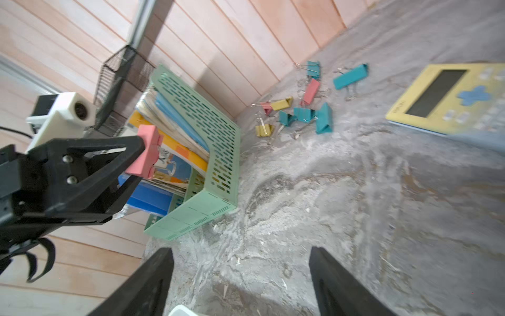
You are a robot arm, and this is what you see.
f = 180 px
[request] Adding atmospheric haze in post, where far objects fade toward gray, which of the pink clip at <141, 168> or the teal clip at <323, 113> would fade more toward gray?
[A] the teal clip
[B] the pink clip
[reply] [A] the teal clip
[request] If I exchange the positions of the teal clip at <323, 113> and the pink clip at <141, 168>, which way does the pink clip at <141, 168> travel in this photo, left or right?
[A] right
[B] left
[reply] [A] right
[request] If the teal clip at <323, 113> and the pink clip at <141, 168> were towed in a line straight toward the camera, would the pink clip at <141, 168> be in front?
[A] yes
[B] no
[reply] [A] yes
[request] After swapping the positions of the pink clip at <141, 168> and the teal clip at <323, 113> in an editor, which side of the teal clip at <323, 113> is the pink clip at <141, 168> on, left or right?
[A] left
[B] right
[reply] [B] right
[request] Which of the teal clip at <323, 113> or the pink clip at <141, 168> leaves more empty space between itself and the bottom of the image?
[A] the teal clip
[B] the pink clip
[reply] [A] the teal clip
